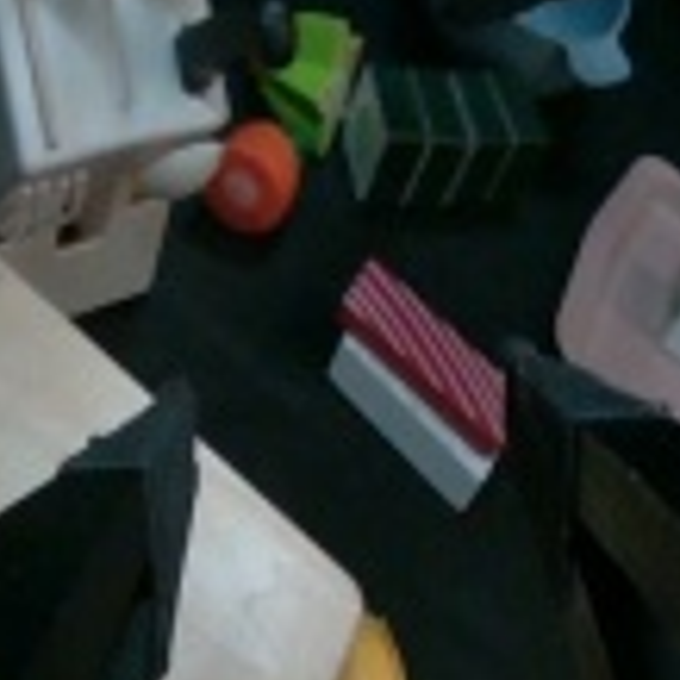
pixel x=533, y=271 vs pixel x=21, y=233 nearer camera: Pixel x=21, y=233.
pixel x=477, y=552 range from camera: 39.8 centimetres.
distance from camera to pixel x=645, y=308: 48.6 centimetres.
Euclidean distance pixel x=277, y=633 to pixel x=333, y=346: 19.2 centimetres.
